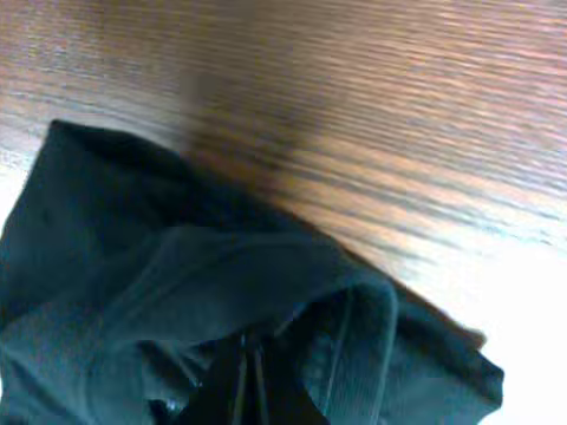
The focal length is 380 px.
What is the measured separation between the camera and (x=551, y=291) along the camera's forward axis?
0.485 feet

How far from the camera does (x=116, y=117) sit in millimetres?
173

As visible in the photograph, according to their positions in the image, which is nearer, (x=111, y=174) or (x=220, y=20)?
(x=220, y=20)

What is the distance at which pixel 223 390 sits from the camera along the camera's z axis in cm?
6.3

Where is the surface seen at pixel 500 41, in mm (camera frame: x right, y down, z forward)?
(72, -57, 133)

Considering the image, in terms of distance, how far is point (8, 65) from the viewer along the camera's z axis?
180 millimetres

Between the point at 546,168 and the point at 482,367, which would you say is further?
the point at 482,367

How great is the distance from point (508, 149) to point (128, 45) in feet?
0.52

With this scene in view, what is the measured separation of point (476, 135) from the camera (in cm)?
14.1

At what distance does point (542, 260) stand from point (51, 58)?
226 millimetres

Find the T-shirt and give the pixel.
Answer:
(103, 296)

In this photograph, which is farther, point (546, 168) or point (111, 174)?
point (111, 174)

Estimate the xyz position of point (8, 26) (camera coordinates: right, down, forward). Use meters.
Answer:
(-0.134, -0.091, 0.174)

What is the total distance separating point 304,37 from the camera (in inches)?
5.74

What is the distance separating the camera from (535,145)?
137 millimetres

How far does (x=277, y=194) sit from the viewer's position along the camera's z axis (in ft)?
0.54

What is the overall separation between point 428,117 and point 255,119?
0.215 feet

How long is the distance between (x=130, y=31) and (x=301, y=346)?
156mm
